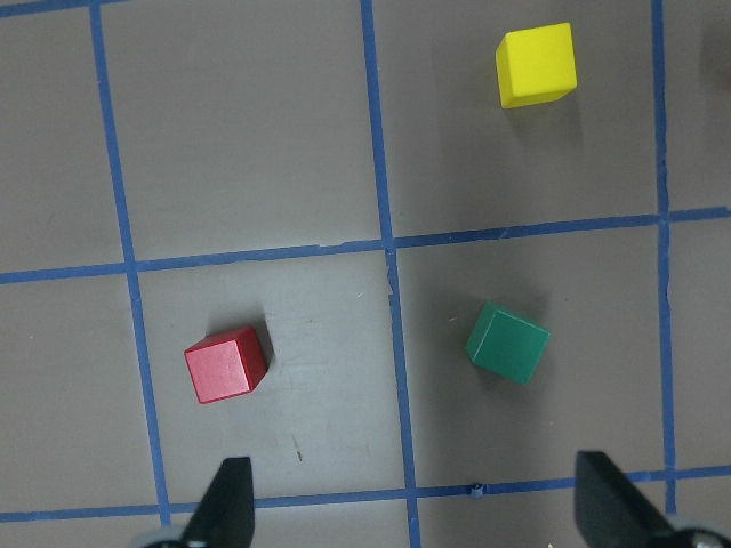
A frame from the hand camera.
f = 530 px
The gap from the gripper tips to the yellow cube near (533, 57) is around fourteen inches.
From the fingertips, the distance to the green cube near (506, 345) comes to eleven inches.
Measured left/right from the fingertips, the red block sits five inches left.
